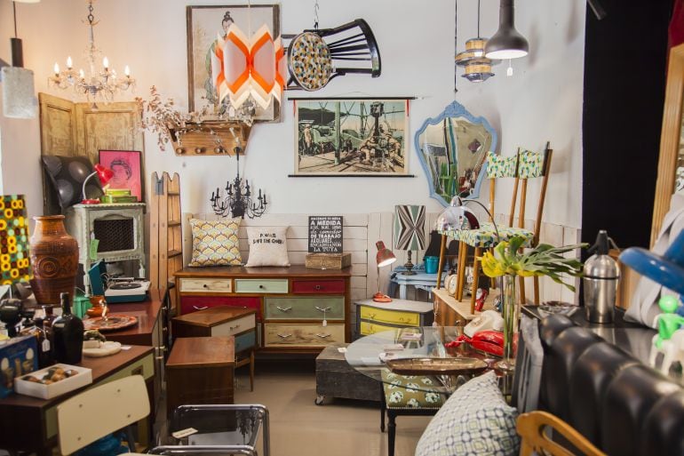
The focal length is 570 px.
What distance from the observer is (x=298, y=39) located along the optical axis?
13.7ft

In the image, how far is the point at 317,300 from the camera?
540 centimetres

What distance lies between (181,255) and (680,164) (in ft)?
14.8

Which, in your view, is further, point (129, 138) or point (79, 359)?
point (129, 138)

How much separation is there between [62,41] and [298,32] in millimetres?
2366

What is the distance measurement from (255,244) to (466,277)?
86.8 inches

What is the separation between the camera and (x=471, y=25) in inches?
226

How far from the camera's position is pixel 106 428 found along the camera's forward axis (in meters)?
2.52

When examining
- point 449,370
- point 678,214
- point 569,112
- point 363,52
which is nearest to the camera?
point 678,214

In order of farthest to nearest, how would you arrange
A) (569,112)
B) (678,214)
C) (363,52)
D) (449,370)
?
(363,52) > (569,112) > (449,370) > (678,214)

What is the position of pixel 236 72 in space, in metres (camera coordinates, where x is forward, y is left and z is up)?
(3.46, 0.64, 0.94)

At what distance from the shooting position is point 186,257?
602cm

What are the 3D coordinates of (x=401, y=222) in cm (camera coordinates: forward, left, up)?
(570, -60, 5)

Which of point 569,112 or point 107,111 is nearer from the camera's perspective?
point 569,112

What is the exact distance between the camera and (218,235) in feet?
19.0

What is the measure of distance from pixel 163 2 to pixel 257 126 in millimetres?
1589

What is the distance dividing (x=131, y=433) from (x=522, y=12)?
4.24m

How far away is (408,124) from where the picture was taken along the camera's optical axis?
5.86 m

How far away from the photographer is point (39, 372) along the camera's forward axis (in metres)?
2.47

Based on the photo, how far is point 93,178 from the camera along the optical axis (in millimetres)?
5594

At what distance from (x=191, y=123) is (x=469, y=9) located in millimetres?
3019

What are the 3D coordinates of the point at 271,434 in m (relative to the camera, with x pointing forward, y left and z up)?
(4.21, 0.52, -1.52)

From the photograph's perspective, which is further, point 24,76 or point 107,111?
point 107,111
